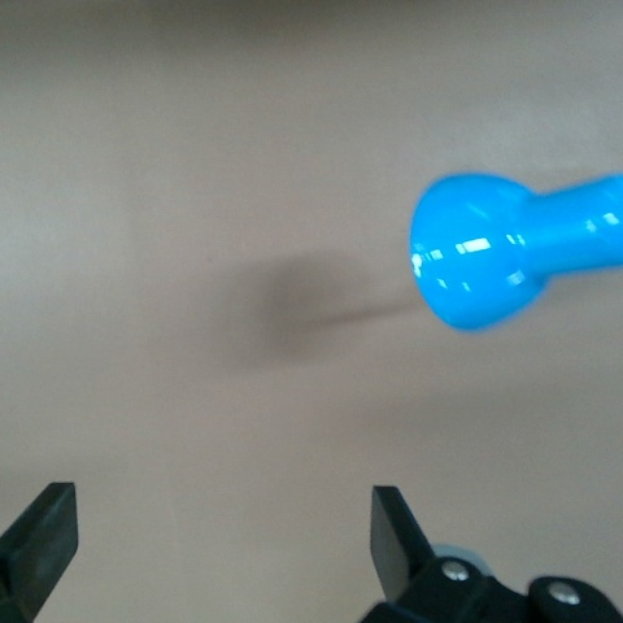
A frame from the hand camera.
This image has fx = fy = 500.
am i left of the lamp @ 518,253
yes
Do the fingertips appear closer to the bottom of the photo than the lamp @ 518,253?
Yes.
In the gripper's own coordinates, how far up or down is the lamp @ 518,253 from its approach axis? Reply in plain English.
The gripper's vertical error to the lamp @ 518,253, expressed in its own frame, is 79 millimeters up.
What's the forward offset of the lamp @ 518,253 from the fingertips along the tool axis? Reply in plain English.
The fingertips would draw level with the lamp @ 518,253 after a forward move of 157 millimeters.
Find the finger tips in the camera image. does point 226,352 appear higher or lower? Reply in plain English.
Point 226,352 is higher in the camera image.
